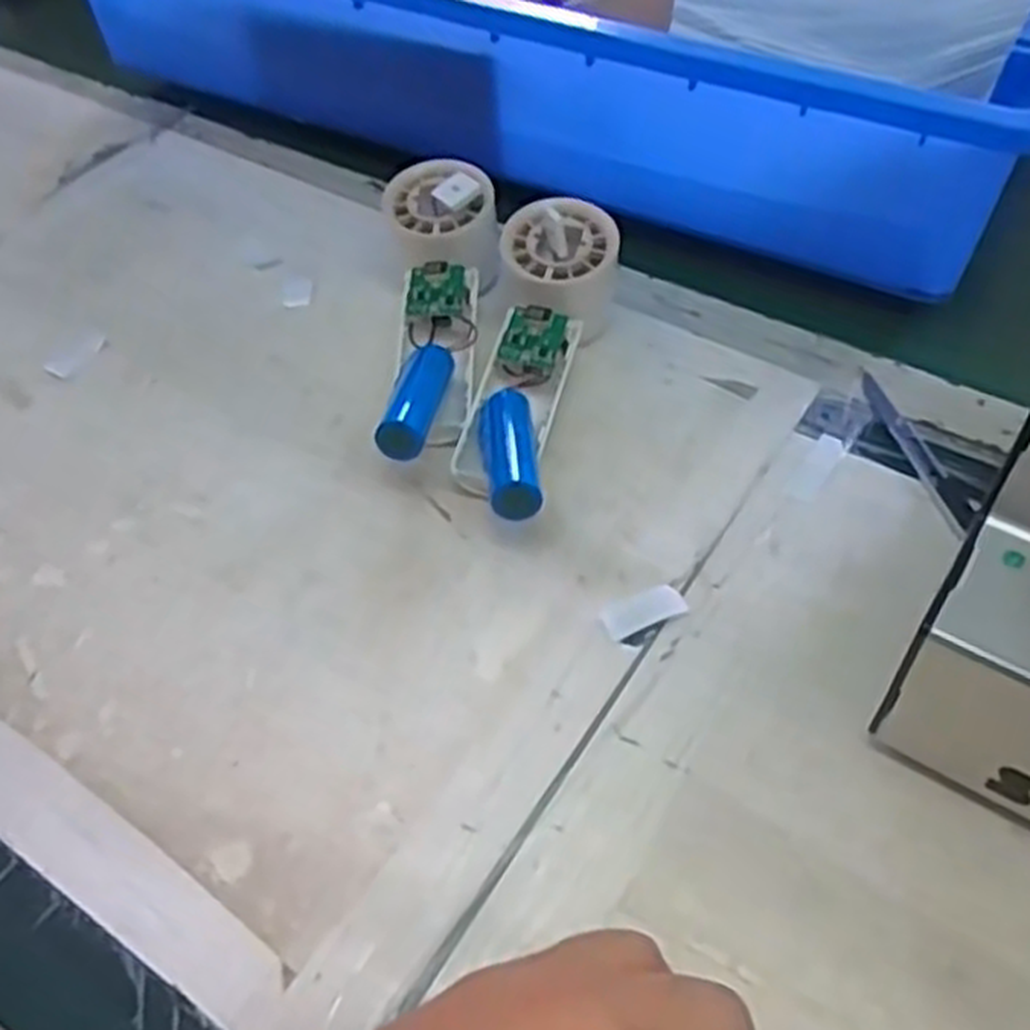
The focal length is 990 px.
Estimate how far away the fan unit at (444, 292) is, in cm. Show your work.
Endpoints: (430, 159), (420, 455)
True size ≈ 14.7 cm
Apparent size = sqrt((430 - 420)^2 + (455 - 159)^2) = 296 px
Depth = focal length * true size / apparent size = 990 * 14.7 / 296 = 49.2 cm
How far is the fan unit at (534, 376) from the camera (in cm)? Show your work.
Endpoints: (573, 198), (502, 518)
True size ≈ 15.3 cm
Apparent size = sqrt((573 - 502)^2 + (518 - 198)^2) = 328 px
Depth = focal length * true size / apparent size = 990 * 15.3 / 328 = 46.2 cm
